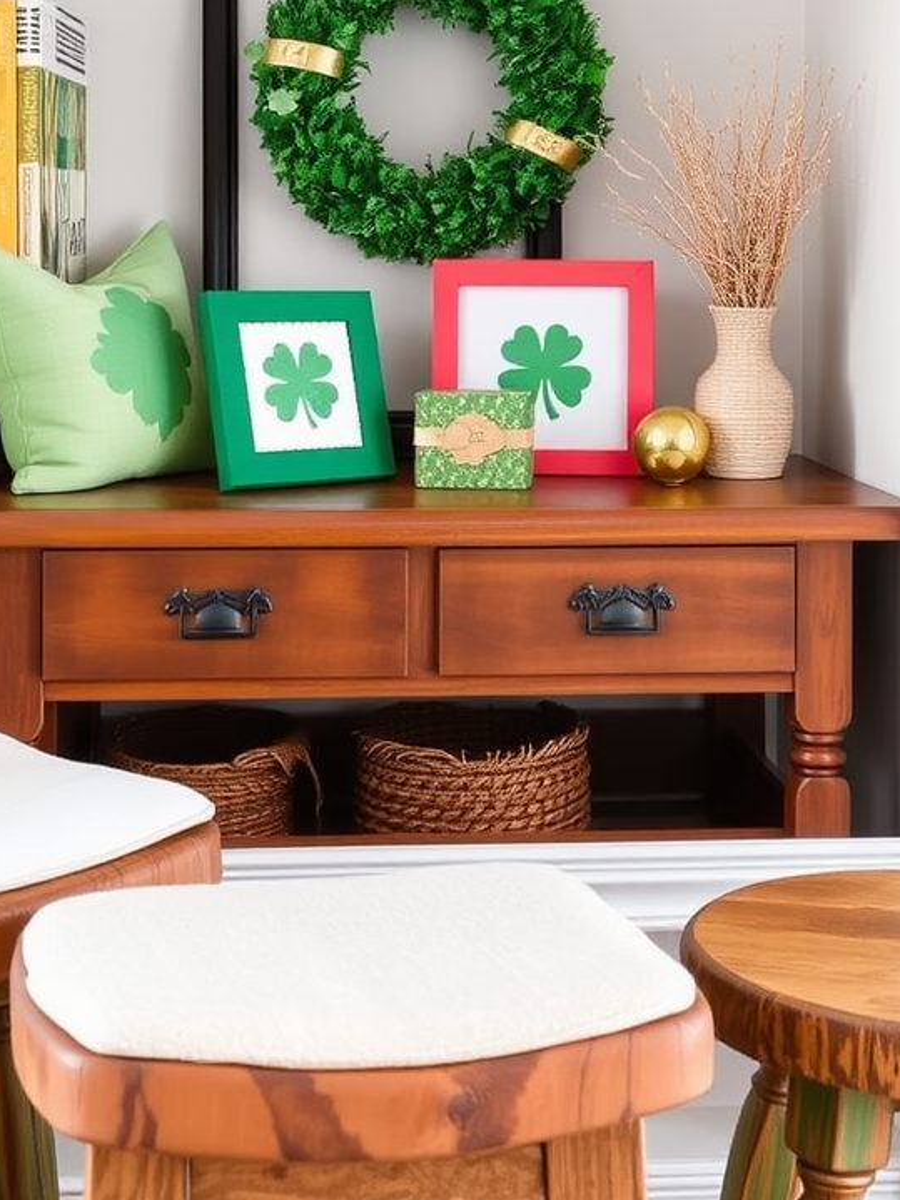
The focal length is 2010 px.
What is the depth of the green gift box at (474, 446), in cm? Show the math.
Opposite edges: (413, 439), (534, 439)
Actual size ≈ 13.0 cm
Apparent size = 534 − 413 = 121 px
Distance from the camera = focal length × actual size / apparent size = 2010 × 13.0 / 121 = 216.0 cm
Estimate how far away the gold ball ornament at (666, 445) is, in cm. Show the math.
Opposite edges: (671, 405), (671, 486)
Actual size ≈ 8.8 cm
Apparent size = 486 − 405 = 81 px
Distance from the camera = focal length × actual size / apparent size = 2010 × 8.8 / 81 = 218.4 cm
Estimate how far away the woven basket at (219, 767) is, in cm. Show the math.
Opposite edges: (103, 756), (312, 756)
Actual size ≈ 22.8 cm
Apparent size = 312 − 103 = 209 px
Distance from the camera = focal length × actual size / apparent size = 2010 × 22.8 / 209 = 219.3 cm
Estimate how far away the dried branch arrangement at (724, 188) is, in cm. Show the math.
Opposite edges: (753, 70), (751, 309)
Actual size ≈ 28.0 cm
Apparent size = √((753 − 751)² + (309 − 70)²) = 239 px
Distance from the camera = focal length × actual size / apparent size = 2010 × 28.0 / 239 = 235.5 cm
